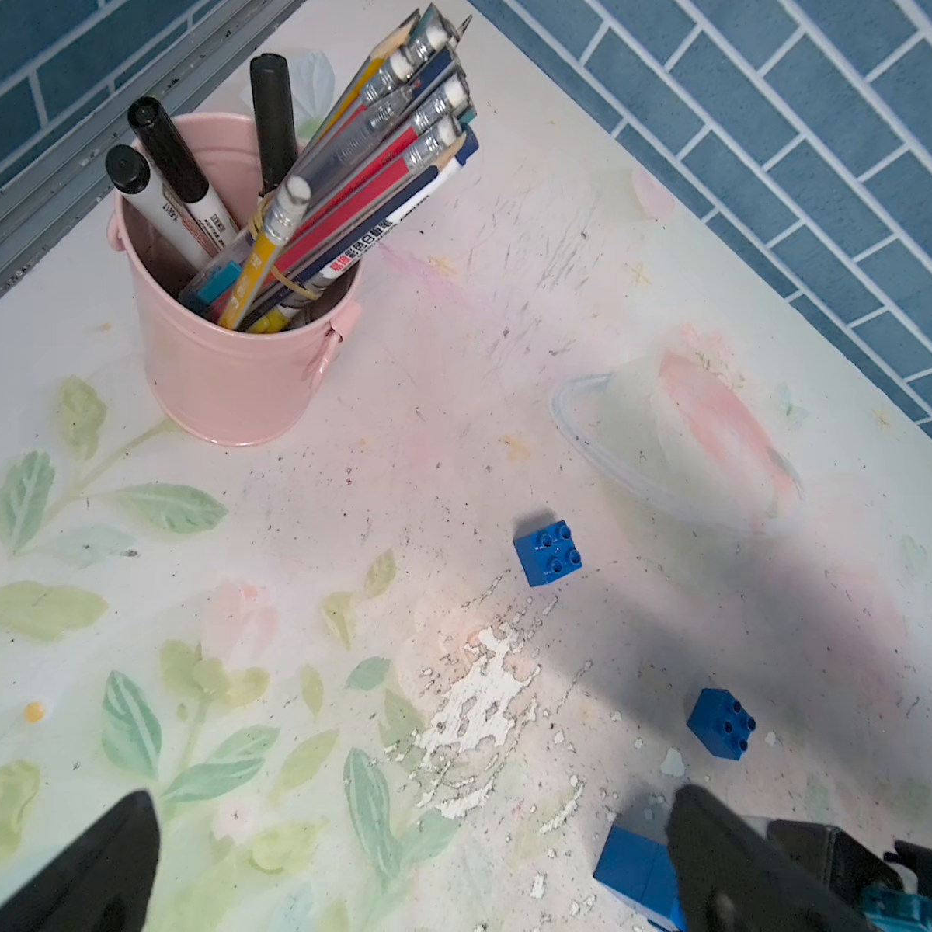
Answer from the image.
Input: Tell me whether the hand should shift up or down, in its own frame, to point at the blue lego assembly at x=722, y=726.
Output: down
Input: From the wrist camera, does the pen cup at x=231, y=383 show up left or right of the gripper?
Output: left
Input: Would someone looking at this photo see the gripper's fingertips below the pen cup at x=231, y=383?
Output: yes
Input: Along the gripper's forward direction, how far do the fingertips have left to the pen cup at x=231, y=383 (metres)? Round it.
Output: around 0.16 metres
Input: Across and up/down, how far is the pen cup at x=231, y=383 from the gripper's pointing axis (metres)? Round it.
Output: 0.08 metres to the left / 0.03 metres up
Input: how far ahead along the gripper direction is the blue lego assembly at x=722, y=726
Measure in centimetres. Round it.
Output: around 19 centimetres
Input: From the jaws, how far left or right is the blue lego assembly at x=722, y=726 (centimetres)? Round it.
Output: 21 centimetres to the right
